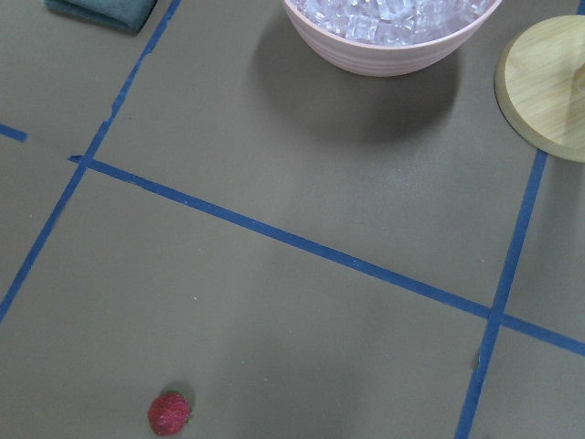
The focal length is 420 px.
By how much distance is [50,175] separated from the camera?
0.41 metres

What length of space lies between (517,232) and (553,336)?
8.8cm

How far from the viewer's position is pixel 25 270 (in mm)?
386

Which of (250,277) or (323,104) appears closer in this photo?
(250,277)

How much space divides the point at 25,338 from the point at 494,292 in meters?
0.41

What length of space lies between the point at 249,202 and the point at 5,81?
0.30 metres

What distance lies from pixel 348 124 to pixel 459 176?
0.11 metres

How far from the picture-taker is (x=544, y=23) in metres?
0.41

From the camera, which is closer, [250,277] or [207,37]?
[250,277]

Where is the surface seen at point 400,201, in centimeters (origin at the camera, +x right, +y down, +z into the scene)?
(9.7, -1.5, 38.1)

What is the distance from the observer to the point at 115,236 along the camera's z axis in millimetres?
389

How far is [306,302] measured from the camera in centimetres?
36.3

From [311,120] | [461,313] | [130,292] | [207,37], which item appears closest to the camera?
[461,313]

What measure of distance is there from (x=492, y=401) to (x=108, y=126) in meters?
0.42

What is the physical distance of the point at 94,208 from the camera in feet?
1.30

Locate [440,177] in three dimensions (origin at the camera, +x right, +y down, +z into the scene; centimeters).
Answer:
(13.3, -3.7, 38.4)

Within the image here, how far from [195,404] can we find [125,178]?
0.703ft

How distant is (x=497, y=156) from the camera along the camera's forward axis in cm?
38.6

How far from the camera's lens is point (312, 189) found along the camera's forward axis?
38.9 cm

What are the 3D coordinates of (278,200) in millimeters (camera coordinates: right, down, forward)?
(-14, -16, 388)

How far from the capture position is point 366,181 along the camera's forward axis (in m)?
0.39

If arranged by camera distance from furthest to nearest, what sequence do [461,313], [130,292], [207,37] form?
1. [207,37]
2. [130,292]
3. [461,313]

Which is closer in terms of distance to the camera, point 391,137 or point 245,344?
point 245,344
